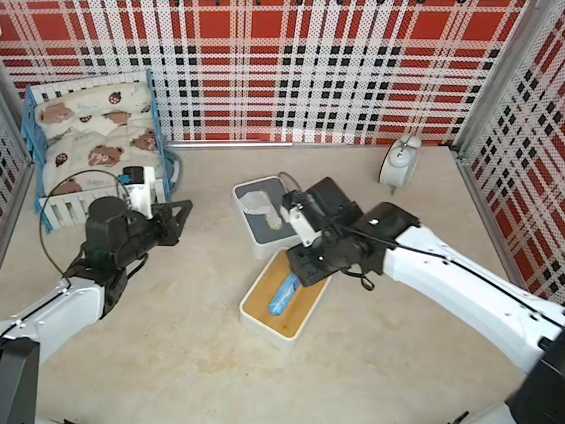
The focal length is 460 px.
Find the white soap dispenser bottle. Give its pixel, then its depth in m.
(400, 161), 1.047 m
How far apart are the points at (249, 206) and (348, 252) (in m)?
0.442
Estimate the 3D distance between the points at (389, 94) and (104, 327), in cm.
87.2
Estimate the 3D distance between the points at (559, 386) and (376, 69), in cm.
84.3
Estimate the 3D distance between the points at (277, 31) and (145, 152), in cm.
41.5
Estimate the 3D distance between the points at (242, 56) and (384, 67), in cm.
34.3
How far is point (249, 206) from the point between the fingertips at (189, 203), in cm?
19.2
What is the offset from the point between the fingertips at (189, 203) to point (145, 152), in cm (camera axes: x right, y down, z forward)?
-12.6, -11.6, 24.3
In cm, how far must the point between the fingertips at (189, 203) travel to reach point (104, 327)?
30.9
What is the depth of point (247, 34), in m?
1.040
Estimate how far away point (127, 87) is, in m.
1.097
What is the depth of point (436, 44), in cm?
104.9
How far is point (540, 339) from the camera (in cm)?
43.6
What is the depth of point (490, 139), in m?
1.162
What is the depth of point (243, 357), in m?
0.889
